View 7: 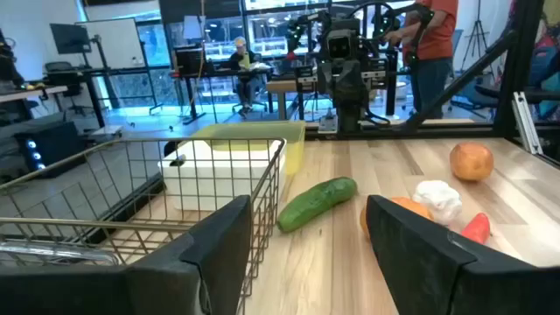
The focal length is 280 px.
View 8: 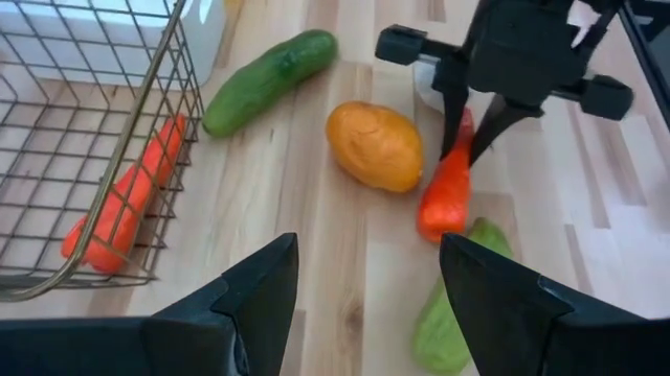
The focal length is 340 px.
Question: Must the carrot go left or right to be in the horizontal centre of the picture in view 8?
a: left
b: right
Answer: a

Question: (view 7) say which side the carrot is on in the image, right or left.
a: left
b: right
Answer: b

